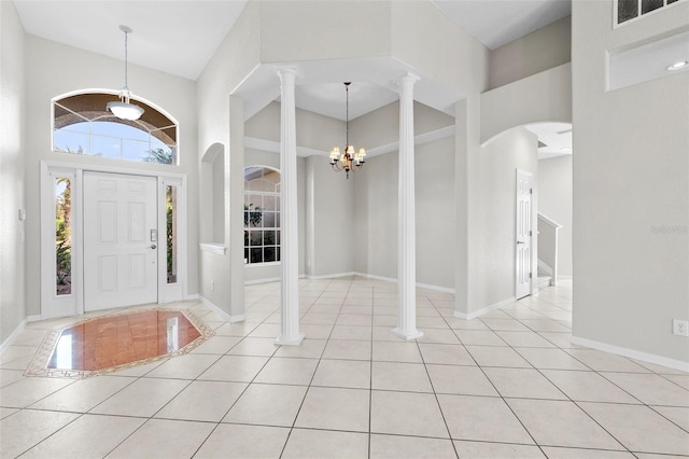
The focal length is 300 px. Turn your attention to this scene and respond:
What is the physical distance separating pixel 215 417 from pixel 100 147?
4.37 meters

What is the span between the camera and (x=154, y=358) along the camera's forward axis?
278cm

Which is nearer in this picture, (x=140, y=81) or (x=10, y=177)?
(x=10, y=177)

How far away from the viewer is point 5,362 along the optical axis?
2.70 m

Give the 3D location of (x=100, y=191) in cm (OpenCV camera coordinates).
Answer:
(-359, -56, 434)

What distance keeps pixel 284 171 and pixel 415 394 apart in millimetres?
2392

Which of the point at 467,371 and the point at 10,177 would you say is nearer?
the point at 467,371

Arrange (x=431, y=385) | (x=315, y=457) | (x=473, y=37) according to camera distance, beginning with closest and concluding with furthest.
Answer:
(x=315, y=457)
(x=431, y=385)
(x=473, y=37)

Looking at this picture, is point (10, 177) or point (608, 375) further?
point (10, 177)

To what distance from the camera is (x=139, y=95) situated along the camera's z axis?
4570mm

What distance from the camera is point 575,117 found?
10.0 ft

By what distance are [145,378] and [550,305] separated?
17.3 feet

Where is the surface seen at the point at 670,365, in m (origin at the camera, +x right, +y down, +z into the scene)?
(2.82, 1.18, 2.56)

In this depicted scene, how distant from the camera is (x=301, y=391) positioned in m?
2.22

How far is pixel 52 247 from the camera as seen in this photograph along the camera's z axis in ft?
12.9

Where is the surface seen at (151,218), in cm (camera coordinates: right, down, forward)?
(-310, -18, 474)

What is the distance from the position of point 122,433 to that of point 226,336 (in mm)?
1566

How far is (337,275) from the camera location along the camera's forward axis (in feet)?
23.5

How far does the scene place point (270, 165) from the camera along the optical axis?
257 inches

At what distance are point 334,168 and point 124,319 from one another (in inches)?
176

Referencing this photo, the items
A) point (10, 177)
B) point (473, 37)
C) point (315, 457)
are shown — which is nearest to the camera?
point (315, 457)

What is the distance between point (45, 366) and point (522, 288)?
6104 millimetres

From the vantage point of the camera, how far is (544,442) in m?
1.68
